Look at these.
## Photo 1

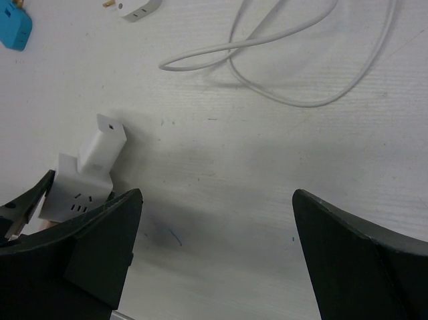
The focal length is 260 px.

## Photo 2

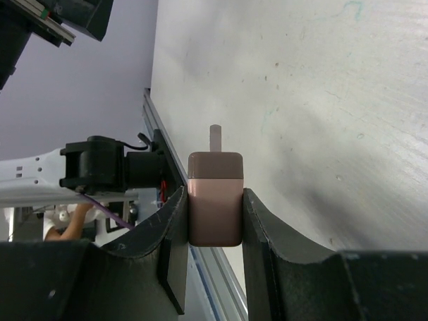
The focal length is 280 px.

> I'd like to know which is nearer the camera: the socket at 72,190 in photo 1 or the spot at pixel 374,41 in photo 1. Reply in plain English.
The spot at pixel 374,41 in photo 1 is in front.
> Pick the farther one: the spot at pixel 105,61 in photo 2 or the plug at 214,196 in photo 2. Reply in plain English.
It's the spot at pixel 105,61 in photo 2.
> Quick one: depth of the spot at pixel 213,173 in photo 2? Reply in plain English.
About 13.1 centimeters from the camera.
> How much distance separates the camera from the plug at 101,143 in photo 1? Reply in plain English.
The depth is 27.3 centimeters.
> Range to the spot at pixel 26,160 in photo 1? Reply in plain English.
Approximately 41.7 centimeters.
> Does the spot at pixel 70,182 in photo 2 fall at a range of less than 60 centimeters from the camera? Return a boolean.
true
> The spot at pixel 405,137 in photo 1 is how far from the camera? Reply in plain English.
I'd say 20.3 centimeters.
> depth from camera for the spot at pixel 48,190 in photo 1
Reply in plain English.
The camera is 26.7 centimeters from the spot at pixel 48,190 in photo 1.
